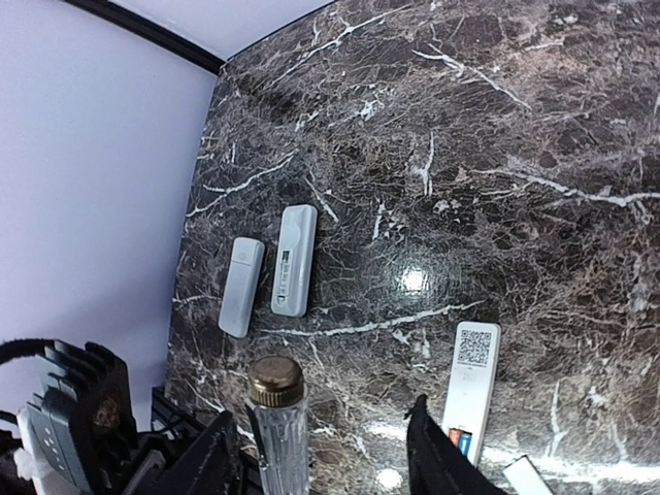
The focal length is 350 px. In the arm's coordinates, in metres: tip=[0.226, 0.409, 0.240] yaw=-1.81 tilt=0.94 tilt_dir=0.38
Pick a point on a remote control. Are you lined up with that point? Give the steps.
Remote control: at (477, 339)
Where the gripper would land, going straight down: (321, 427)
Offset right in the picture ≈ -0.004 m
Offset up in the picture ≈ 0.023 m
Picture right, in the arm's axes = (cos(yaw), sin(yaw)) = (cos(-1.81), sin(-1.81)) = (-0.237, -0.972)
Picture up, in the arm's axes = (-sin(yaw), cos(yaw)) = (0.972, -0.237)
Move = offset right × picture right + offset up × picture up = -0.004 × (-0.237, -0.972) + 0.023 × (0.972, -0.237) = (0.023, -0.002) m
New position = tip + move = (0.226, 0.409) + (0.023, -0.002) = (0.249, 0.407) m
Distance to move = √(0.023² + (-0.002)²) = 0.023 m
Lined up (within 0.02 m)? 0.023 ≥ 0.02, so no
